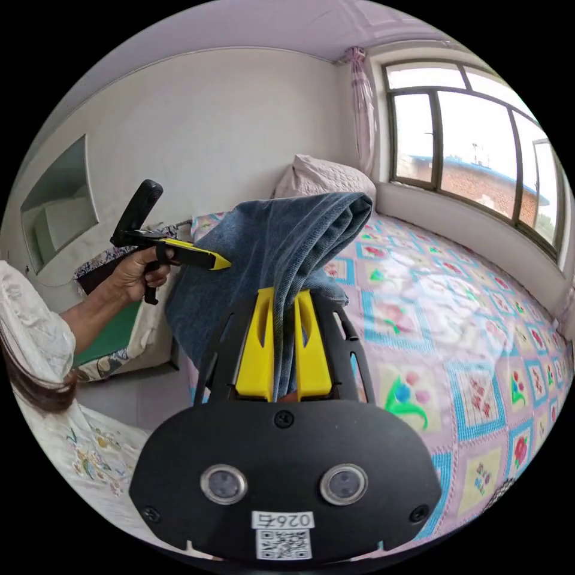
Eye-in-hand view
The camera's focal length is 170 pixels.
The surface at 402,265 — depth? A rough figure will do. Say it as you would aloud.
Seventy-two centimetres
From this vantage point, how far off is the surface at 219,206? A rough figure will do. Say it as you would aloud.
One hundred fifty-six centimetres
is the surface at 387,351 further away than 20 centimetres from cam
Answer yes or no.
Yes
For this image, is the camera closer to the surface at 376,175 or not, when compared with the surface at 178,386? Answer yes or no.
No
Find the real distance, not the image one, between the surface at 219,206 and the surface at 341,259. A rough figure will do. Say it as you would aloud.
One hundred forty-five centimetres
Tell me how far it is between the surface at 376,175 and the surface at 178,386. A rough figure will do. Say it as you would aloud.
Two hundred sixty-four centimetres
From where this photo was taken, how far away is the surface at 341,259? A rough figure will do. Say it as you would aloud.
Seventy-eight centimetres
